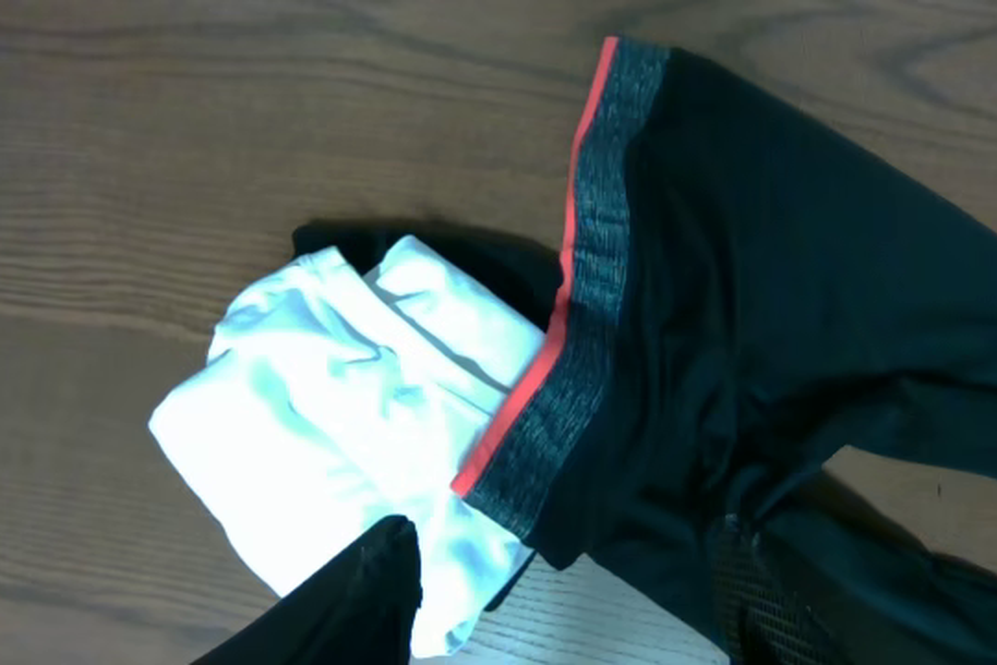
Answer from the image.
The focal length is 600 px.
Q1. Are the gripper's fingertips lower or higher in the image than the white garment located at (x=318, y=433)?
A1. In the image, the gripper's fingertips appear lower than the white garment located at (x=318, y=433).

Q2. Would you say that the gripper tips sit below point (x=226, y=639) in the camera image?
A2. No.

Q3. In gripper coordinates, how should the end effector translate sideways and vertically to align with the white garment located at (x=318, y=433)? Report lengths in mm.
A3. Go 136 mm to the left and 121 mm down.

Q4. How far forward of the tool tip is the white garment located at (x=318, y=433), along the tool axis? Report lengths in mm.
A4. 199 mm forward.

